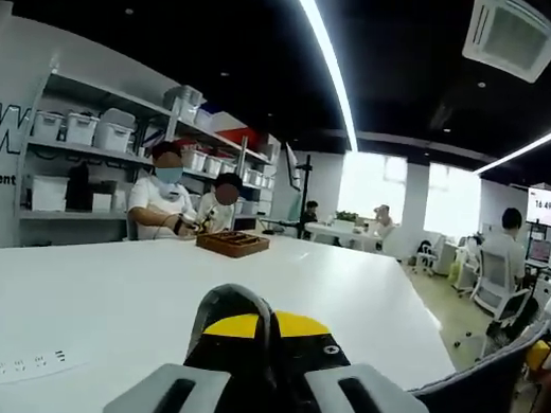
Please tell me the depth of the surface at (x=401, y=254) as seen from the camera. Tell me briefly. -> The surface at (x=401, y=254) sits about 5.21 m away.
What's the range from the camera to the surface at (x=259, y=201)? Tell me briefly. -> 4.90 m.
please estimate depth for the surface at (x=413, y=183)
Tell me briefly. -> 5.22 m or so.
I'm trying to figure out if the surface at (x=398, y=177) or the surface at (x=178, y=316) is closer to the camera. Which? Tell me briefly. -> The surface at (x=178, y=316) is in front.
